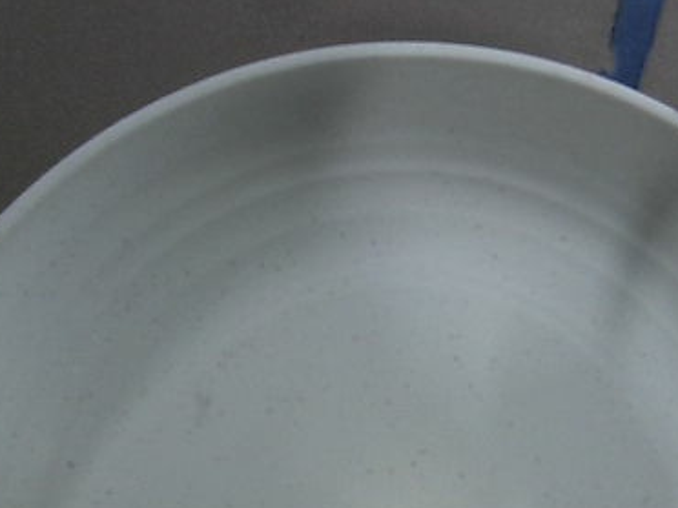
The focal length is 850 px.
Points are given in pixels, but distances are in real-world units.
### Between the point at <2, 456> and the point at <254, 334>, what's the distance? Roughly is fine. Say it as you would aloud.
six centimetres

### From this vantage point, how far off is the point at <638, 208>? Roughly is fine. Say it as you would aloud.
seventeen centimetres

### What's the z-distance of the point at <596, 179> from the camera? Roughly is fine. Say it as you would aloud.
seventeen centimetres

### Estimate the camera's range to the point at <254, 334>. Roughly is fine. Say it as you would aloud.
eighteen centimetres

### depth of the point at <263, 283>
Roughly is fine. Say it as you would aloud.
eighteen centimetres

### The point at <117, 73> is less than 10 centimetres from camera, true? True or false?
false

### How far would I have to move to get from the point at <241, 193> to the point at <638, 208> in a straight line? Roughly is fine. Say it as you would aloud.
eight centimetres

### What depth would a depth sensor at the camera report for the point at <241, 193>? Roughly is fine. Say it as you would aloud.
eighteen centimetres

